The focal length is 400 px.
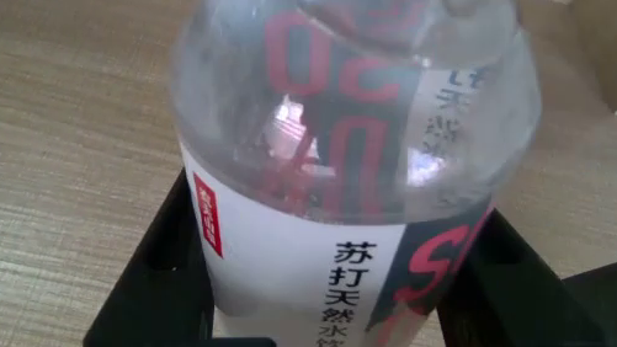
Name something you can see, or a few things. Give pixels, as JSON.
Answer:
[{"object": "water bottle", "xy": [352, 129]}]

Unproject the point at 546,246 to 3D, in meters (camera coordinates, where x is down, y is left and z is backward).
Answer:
(0.048, -0.155, -0.274)

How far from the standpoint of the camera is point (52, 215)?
188 mm

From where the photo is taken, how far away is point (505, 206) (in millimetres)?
280

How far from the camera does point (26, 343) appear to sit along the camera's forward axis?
0.160 metres

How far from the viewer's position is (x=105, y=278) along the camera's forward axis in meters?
0.182

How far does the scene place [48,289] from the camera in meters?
0.173

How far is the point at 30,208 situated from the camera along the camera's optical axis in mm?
186

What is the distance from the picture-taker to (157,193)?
206 mm

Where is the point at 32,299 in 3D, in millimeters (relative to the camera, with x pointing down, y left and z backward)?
(56, 122, -169)

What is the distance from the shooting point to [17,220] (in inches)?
7.16
